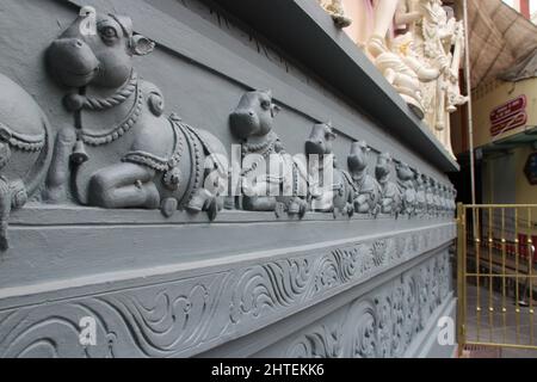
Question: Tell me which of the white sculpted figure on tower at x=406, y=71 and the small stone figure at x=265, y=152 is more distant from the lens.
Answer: The white sculpted figure on tower

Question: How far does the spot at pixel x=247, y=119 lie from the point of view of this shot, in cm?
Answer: 176.6 cm

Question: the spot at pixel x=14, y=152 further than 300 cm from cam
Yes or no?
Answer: No

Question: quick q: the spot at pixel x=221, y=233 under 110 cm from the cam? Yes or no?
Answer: No

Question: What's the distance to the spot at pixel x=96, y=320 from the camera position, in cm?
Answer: 131.6 cm

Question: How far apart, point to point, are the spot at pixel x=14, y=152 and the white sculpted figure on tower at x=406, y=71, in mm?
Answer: 2889 mm

